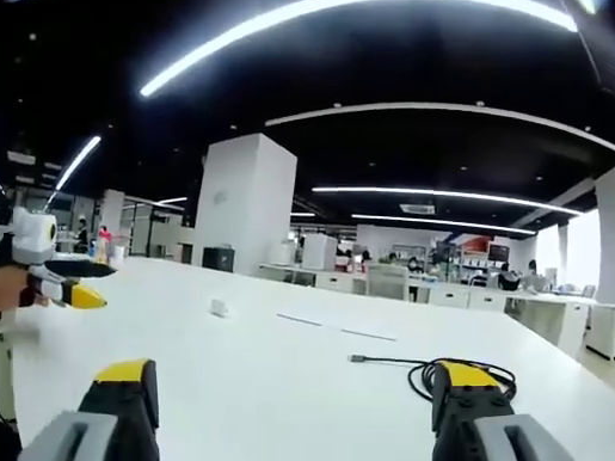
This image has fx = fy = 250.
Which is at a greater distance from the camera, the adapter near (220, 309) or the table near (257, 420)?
adapter
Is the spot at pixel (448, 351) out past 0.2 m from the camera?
yes
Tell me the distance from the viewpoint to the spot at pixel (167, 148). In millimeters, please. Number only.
4019
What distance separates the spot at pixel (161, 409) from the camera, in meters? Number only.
0.161
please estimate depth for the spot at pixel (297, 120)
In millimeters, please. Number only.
3304
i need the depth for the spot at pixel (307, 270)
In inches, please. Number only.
108.7
